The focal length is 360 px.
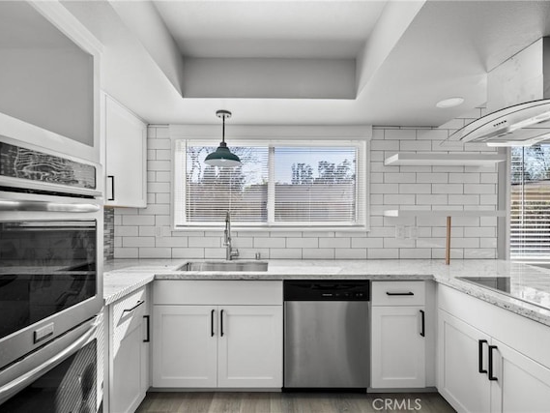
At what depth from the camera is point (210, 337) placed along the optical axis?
95.3 inches

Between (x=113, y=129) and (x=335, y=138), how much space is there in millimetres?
1744

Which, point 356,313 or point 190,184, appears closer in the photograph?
point 356,313

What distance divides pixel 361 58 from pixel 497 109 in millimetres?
852

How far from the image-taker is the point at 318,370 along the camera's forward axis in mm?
2416

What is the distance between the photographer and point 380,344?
7.94 ft

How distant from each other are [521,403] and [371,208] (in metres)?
1.81

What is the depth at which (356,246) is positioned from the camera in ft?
10.2

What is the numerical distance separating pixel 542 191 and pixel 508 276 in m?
1.26

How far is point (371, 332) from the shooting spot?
2.42 m

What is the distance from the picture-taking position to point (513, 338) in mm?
1588

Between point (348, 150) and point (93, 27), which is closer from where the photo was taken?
point (93, 27)

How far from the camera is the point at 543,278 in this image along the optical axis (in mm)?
2117

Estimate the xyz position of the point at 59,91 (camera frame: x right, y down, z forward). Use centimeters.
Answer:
(-77, -41, 128)

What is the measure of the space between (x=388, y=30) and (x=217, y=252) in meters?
2.14

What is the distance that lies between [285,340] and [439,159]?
180cm

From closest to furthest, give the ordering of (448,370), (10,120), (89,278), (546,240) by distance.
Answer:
(10,120) → (89,278) → (448,370) → (546,240)

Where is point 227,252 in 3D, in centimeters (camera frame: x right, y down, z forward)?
(-39, 39, 299)

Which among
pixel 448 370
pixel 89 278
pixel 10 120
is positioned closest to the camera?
pixel 10 120

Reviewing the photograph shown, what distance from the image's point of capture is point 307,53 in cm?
233

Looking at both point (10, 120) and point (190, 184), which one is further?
point (190, 184)

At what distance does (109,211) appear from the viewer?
3.05 m

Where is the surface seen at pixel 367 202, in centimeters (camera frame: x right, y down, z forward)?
(81, -3, 310)
